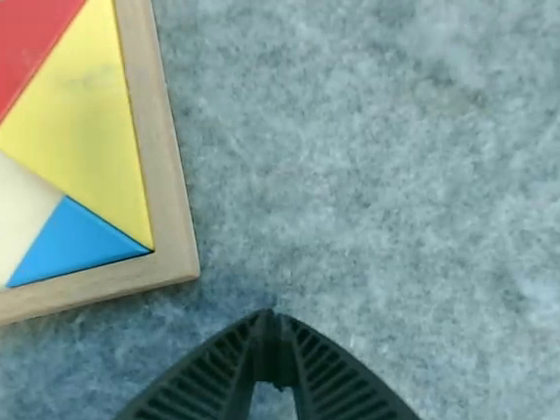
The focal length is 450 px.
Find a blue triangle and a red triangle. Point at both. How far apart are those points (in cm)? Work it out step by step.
Blue triangle: at (76, 240), depth ~ 13.7 cm
Red triangle: at (17, 32), depth ~ 15.0 cm
Difference in the image plane ~ 7.5 cm
Depth difference = 15.0 - 13.7 = 1.3 cm
Straight-line distance = sqrt(difference in the image plane**2 + depth difference**2) = sqrt(7.5**2 + 1.3**2) = 7.6 cm
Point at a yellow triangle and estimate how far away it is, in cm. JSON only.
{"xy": [68, 128], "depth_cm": 14.2}
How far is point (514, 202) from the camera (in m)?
0.13
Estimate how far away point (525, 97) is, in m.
0.13
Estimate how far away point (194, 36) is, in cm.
15.1
